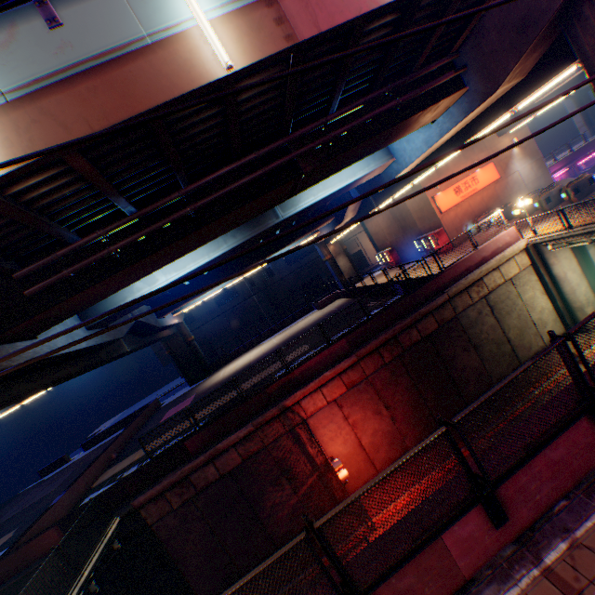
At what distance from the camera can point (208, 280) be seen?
2530 cm

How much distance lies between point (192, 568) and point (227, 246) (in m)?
15.0

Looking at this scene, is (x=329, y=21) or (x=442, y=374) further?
(x=442, y=374)

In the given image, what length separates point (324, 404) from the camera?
48.6 feet

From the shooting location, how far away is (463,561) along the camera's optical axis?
4.32 metres

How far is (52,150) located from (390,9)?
27.7ft

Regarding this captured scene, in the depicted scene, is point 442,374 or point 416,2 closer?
point 416,2

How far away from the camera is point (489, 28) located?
941cm

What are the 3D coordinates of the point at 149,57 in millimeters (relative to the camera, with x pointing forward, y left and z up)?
(5832, 2907, 4711)

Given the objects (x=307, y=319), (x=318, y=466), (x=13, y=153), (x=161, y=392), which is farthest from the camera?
(x=161, y=392)

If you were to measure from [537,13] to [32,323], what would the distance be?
16.9 metres

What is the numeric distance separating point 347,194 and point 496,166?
1463cm

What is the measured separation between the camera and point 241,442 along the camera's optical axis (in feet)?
46.2

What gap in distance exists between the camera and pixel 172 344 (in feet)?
111

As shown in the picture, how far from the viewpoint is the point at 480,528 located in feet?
14.4

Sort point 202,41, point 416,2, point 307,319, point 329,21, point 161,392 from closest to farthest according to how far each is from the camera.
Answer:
point 202,41
point 329,21
point 416,2
point 307,319
point 161,392

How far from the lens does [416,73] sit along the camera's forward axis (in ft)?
33.7

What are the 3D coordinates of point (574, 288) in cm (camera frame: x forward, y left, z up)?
(1661, -1544, 49)

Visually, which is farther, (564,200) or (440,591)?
(564,200)

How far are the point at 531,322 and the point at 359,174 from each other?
1293cm

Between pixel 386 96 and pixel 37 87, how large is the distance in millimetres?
9862

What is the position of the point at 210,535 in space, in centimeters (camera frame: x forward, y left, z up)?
(1375, 402, -1102)

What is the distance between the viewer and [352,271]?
37844 millimetres
